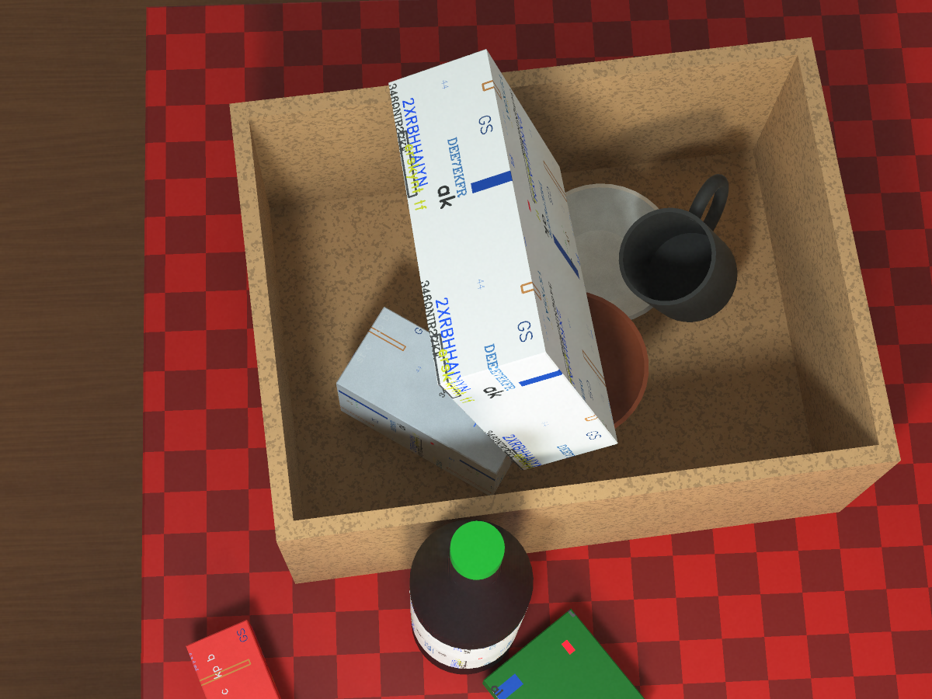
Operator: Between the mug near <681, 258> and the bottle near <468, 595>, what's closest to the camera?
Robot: bottle
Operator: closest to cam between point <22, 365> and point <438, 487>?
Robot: point <438, 487>
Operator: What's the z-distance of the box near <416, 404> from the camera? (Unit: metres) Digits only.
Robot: 1.20
